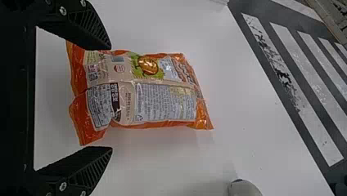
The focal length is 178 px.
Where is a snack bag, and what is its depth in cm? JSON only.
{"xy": [143, 94], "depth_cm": 25.3}
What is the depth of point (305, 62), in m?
2.90
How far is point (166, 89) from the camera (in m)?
0.28
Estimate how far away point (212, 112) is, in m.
0.39
